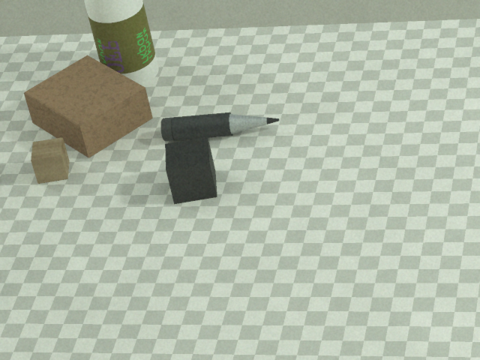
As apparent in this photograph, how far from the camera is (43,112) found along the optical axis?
134.5 centimetres

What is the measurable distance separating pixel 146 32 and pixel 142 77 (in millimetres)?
37

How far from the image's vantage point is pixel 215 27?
68.42 inches

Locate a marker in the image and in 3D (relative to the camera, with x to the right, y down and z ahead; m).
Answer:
(209,125), at (-0.023, -0.041, 1.305)

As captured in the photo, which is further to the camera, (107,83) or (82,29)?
(82,29)

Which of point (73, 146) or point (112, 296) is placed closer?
point (112, 296)

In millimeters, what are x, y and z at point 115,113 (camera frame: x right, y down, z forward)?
(-96, -51, 1322)

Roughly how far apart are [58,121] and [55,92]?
29 mm

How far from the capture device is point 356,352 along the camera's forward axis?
3.619ft

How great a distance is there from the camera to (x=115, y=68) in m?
1.38

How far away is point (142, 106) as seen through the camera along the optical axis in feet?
4.39

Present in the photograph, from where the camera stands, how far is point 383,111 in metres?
1.31

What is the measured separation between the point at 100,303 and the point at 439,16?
624 millimetres

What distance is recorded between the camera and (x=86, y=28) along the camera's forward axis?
1769mm

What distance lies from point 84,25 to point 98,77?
425 millimetres

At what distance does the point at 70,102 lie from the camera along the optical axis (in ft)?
4.37

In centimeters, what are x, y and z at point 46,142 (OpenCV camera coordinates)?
(-14.7, -2.9, 130.8)

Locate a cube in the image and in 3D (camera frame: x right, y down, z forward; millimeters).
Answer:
(50, 160), at (-142, -14, 1294)

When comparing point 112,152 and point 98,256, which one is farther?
point 112,152
